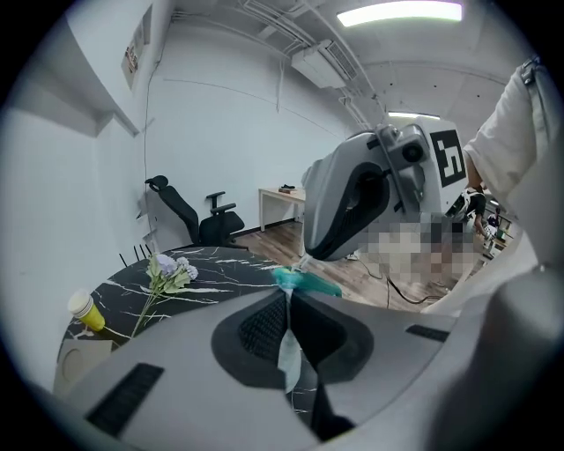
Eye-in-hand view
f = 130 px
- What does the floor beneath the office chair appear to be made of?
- Wood or wood-look planks.
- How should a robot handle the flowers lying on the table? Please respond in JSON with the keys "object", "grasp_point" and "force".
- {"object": "flowers", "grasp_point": "the stems, away from the petals", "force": "gentle"}
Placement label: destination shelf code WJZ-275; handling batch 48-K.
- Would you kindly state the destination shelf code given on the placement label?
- The destination shelf code is WJZ-275.
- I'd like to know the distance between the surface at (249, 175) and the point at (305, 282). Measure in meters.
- 2.00 m
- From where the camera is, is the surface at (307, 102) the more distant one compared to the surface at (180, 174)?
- Yep
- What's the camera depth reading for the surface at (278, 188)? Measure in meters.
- 2.24 m
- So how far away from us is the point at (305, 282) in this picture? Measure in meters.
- 0.11 m
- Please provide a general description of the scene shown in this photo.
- The photo shows an indoor room with white walls, where grippers are working above a dark table with white, marble-like veining. Flowers and a yellow and white item rest on the table, and a teal item is near the gripper's jaws. A black office chair and a light-coloured desk stand in the background.
